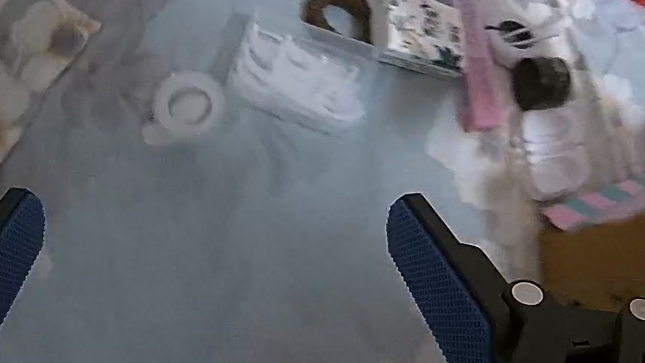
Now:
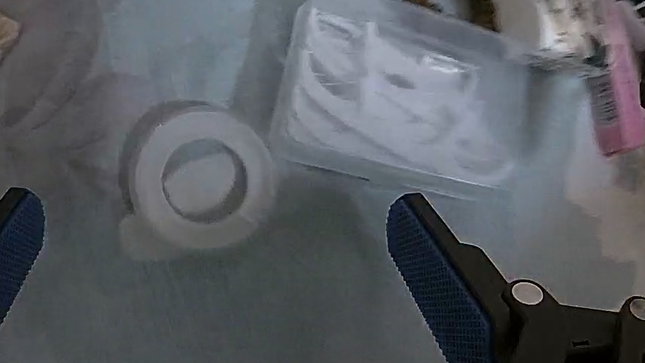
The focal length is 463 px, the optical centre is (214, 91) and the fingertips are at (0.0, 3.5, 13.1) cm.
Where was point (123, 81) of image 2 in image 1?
[153, 57]
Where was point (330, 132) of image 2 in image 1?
[256, 86]
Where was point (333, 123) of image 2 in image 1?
[258, 82]
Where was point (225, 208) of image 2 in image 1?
[199, 120]
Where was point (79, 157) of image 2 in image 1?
[126, 91]
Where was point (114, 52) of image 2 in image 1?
[150, 42]
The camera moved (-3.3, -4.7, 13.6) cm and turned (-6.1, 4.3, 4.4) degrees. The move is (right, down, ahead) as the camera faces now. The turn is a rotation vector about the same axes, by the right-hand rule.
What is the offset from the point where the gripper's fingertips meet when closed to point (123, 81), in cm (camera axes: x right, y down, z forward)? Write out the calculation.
Match in image 1: (153, 57)
Lens distortion: small
With the camera's turn undone = (153, 57) rotated by (6.1, -4.3, -4.4) degrees = (112, 12)
Disparity in y = 12 − 81 = -69 px
Pixels from centre = 12 − 91 = -79 px
Depth = (focal length × move down − pixels from centre × move ahead) ÷ disparity = (463 × (-4.7) − (-79) × 13.6) ÷ (-69) = (-2176.1 − (-1074.4)) ÷ (-69) = -1101.7 ÷ (-69) = 16.0 cm
Right of the camera = (x − centre x) × depth ÷ focal length = (123 − 214) × 16.0 ÷ 463 = -3.1 cm
Down from the camera = (y − centre y) × depth ÷ focal length = (81 − 91) × 16.0 ÷ 463 = -0.3 cm
From the fingertips = (right, down, depth) − fingertips = (-3.1, -0.3, 16.0) − (0.0, 3.5, 13.1) = (-3.1, -3.8, 2.9) cm
Between the fingers? no
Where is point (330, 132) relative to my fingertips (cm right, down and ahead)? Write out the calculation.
Match in image 1: (256, 86)
Lens distortion: small
With the camera's turn undone = (256, 86) rotated by (6.1, -4.3, -4.4) degrees = (219, 35)
Disparity in x = 219 − 330 = -111 px
Pixels from centre = 219 − 214 = 5 px
Depth = (focal length × move right − pixels from centre × move ahead) ÷ disparity = (463 × (-3.3) − 5 × 13.6) ÷ (-111) = (-1527.9 − 68) ÷ (-111) = -1595.9 ÷ (-111) = 14.4 cm
Right of the camera = (x − centre x) × depth ÷ focal length = (330 − 214) × 14.4 ÷ 463 = 3.6 cm
Down from the camera = (y − centre y) × depth ÷ focal length = (132 − 91) × 14.4 ÷ 463 = 1.3 cm
From the fingertips = (right, down, depth) − fingertips = (3.6, 1.3, 14.4) − (0.0, 3.5, 13.1) = (3.6, -2.2, 1.3) cm
Between the fingers? no
